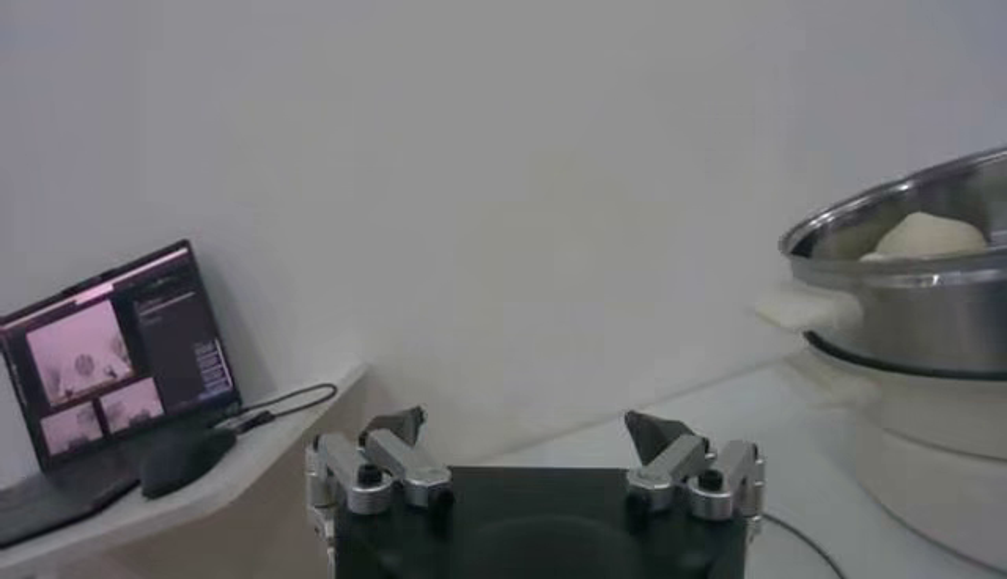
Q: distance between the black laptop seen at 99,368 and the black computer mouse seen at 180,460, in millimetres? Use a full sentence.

The actual distance between the black laptop seen at 99,368 and the black computer mouse seen at 180,460 is close to 395 mm.

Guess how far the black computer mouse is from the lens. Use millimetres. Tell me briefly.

The black computer mouse sits 481 mm from the camera.

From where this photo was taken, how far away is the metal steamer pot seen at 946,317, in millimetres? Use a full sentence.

The metal steamer pot seen at 946,317 lies at roughly 285 mm from the camera.

